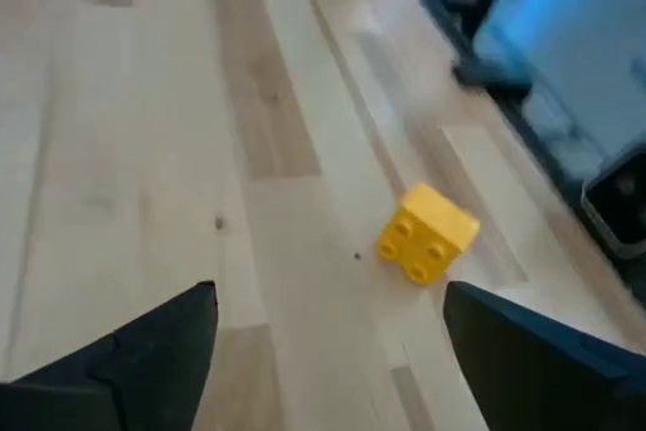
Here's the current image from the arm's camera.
Prompt: For alignment with the yellow building block, would you move the gripper left or right?
Response: right

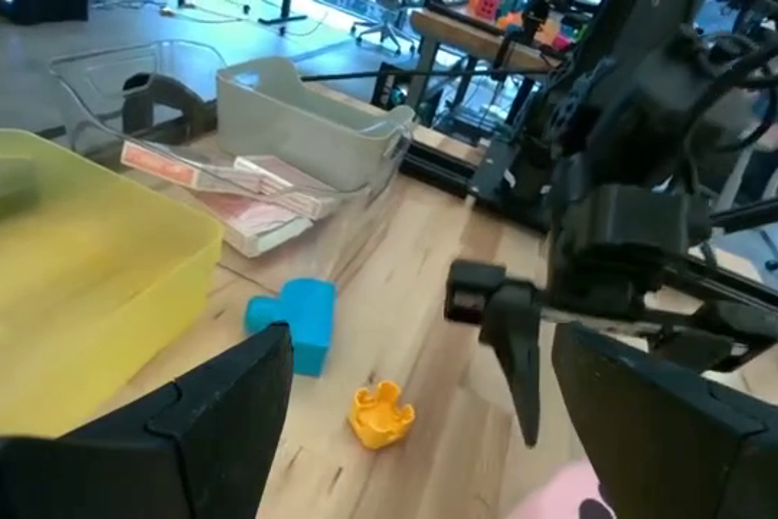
Prompt: For alignment with the blue block, would you move the gripper left or right?
Response: left

